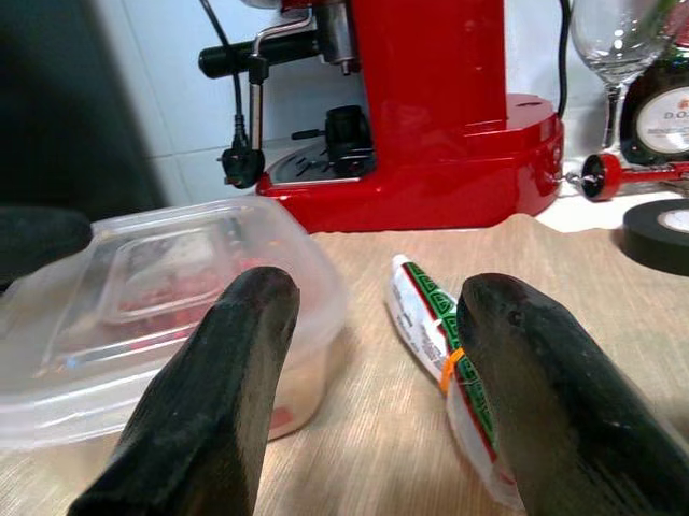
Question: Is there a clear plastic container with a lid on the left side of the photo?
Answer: Yes, there is.

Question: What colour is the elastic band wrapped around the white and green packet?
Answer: Orange

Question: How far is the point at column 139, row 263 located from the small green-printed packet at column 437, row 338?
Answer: roughly 15.8 cm

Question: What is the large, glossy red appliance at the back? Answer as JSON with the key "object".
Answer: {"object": "espresso machine"}

